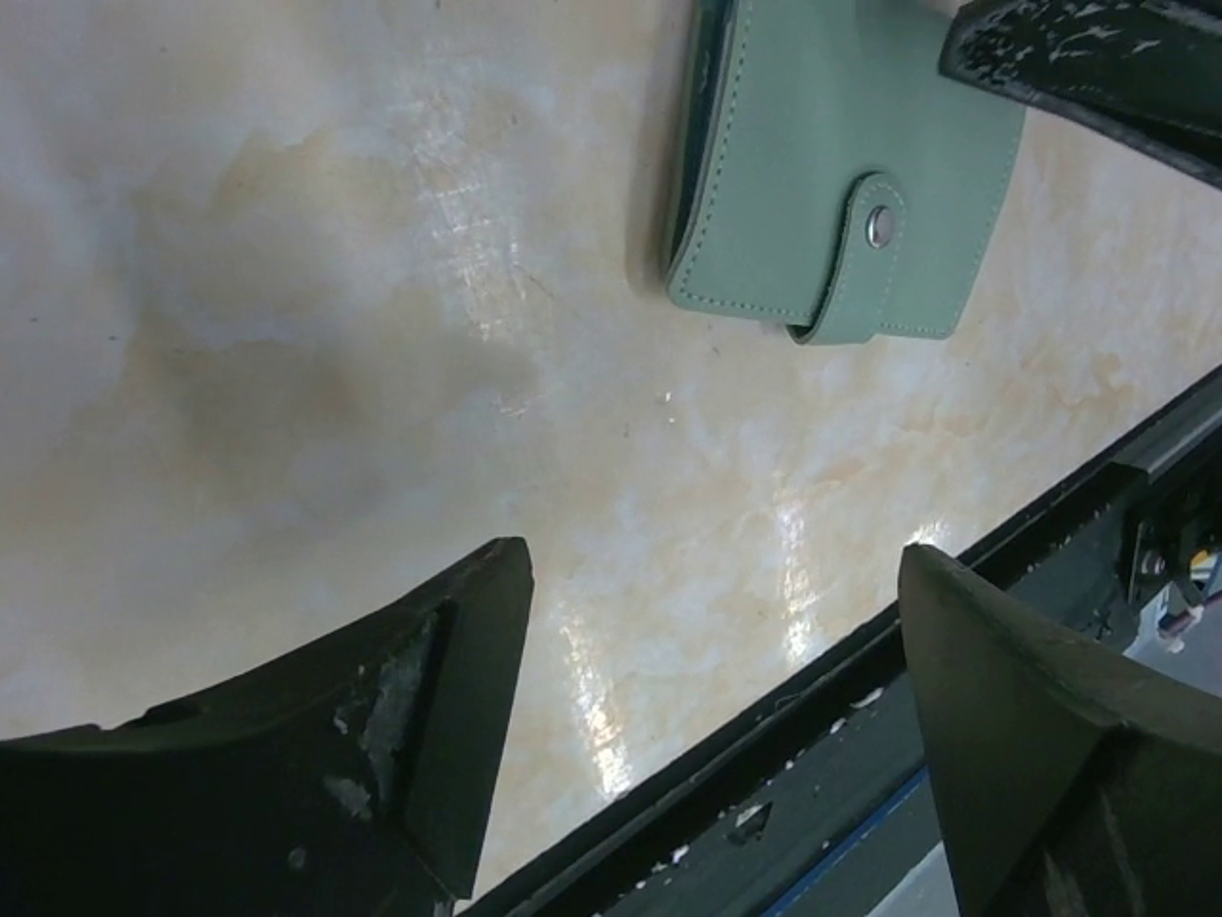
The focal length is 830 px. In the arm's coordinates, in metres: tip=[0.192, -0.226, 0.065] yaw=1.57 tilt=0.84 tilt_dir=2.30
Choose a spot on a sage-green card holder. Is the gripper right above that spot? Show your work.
Sage-green card holder: at (844, 151)
Where the gripper would land: (561, 482)
Offset right in the image ≈ 0.068 m
Offset up in the image ≈ 0.071 m
Image right, in the arm's axes = (cos(yaw), sin(yaw)) = (cos(1.57), sin(1.57)) = (0.001, 1.000)
Image up, in the arm's axes = (-sin(yaw), cos(yaw)) = (-1.000, 0.001)
Move = offset right · image right + offset up · image up = 0.068 · (0.001, 1.000) + 0.071 · (-1.000, 0.001) = (-0.071, 0.068) m
Target = tip + move = (0.192, -0.226) + (-0.071, 0.068) = (0.121, -0.158) m
Distance to move = √((-0.071)² + 0.068²) = 0.098 m
Lined up (within 0.02 m)? 0.098 ≥ 0.02, so no
